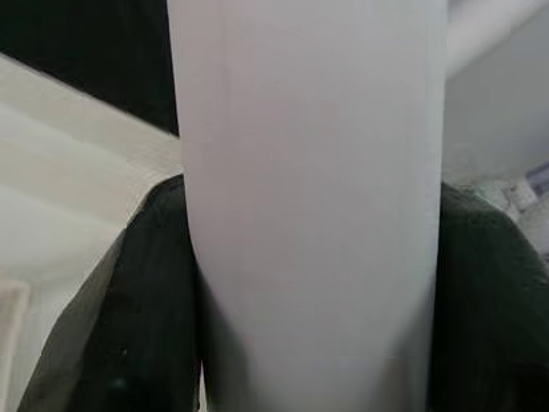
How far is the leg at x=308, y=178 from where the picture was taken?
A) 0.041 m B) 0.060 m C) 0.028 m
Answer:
B
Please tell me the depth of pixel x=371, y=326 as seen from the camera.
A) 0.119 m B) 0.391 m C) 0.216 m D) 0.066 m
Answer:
D
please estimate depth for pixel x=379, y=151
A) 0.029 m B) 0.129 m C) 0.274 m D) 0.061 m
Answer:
D
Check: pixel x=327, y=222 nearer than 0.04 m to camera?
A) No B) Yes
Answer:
A
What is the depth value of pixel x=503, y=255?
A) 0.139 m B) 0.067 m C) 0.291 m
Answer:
B
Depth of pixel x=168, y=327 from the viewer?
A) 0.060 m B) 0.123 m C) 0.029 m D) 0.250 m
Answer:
A
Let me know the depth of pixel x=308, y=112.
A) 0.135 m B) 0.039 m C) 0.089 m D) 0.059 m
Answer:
D
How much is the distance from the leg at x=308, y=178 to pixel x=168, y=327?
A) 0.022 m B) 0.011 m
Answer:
A
